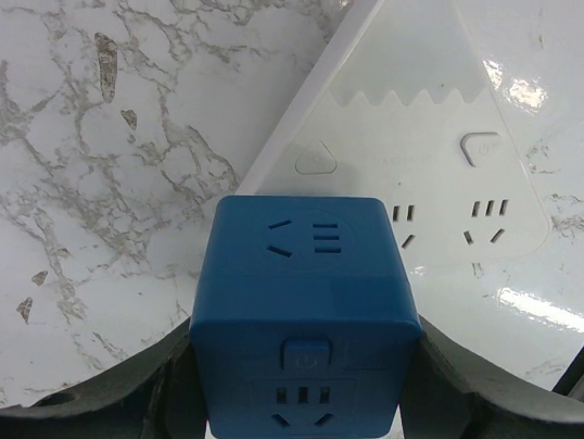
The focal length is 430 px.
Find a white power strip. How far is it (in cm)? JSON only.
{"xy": [394, 120], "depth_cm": 15.6}
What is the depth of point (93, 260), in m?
0.208
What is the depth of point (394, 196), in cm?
17.1
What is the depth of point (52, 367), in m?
0.227
